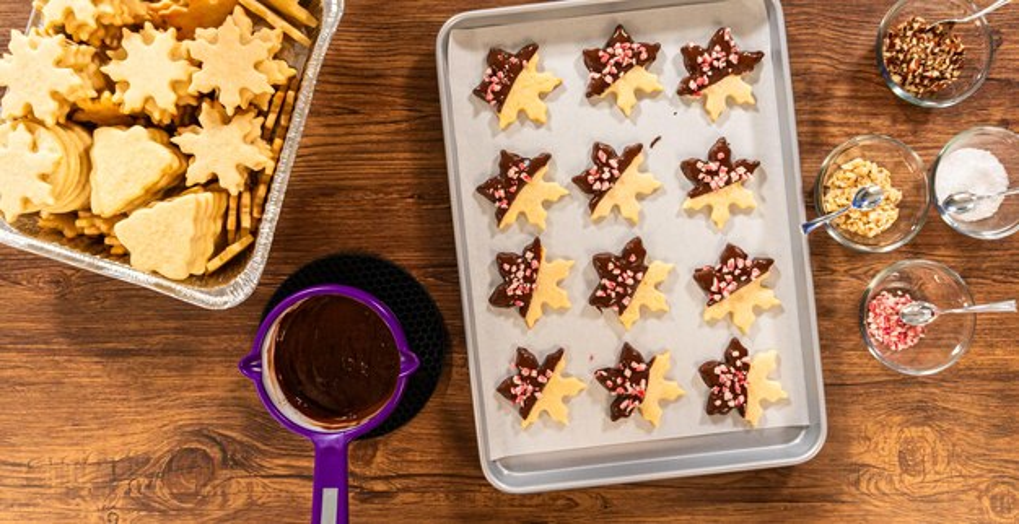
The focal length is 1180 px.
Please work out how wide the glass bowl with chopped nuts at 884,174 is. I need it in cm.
~10.5 cm.
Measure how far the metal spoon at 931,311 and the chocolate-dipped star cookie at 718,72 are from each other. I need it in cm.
~29.6 cm.
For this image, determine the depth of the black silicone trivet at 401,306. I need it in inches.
~42.5 in.
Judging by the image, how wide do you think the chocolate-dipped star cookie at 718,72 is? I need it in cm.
~8.2 cm.
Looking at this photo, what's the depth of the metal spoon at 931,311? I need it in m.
~1.086 m.
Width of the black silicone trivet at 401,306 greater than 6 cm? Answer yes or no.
Yes.
